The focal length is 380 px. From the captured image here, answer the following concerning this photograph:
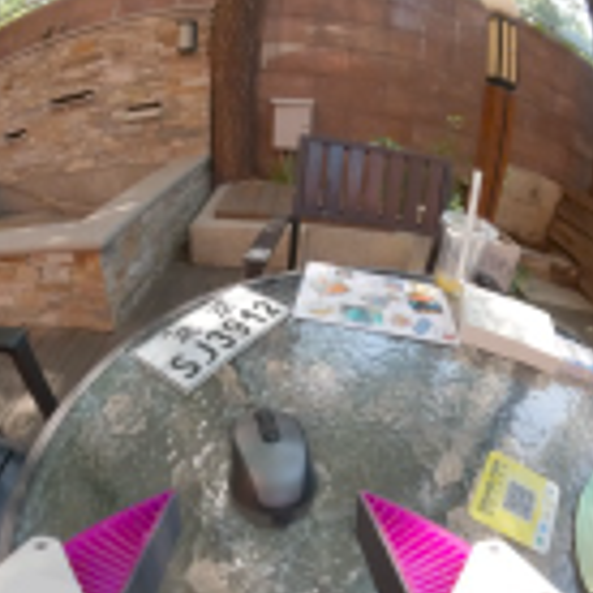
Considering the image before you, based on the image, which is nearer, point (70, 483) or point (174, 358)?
point (70, 483)

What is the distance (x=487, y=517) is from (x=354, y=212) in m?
1.021

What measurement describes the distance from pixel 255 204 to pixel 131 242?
3.071ft

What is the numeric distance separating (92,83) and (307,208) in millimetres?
2837

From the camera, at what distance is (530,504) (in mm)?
242

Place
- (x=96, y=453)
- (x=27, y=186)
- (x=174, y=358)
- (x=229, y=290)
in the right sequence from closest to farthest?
(x=96, y=453)
(x=174, y=358)
(x=229, y=290)
(x=27, y=186)

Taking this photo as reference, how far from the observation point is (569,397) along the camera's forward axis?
1.209ft

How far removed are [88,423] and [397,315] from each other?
1.232 feet

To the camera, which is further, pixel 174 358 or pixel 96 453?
pixel 174 358

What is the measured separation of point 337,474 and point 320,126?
3.250 meters

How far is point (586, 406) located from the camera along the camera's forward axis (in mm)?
357

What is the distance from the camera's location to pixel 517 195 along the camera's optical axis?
9.914ft

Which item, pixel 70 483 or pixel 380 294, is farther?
pixel 380 294

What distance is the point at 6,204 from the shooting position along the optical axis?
3.086 m

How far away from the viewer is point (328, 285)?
1.709 ft

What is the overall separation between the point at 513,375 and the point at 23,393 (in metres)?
1.599

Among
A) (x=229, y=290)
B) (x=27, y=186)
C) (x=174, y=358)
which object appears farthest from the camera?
(x=27, y=186)

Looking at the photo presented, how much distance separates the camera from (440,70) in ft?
8.870

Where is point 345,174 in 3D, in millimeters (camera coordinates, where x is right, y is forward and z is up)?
(155, 1121, 384)

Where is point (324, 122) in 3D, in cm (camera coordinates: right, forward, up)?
(26.5, 304.8, 154.1)

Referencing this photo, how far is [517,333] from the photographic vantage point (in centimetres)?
42.3

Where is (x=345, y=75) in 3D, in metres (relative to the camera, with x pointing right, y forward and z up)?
(0.455, 2.813, 1.938)

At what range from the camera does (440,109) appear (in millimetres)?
2896
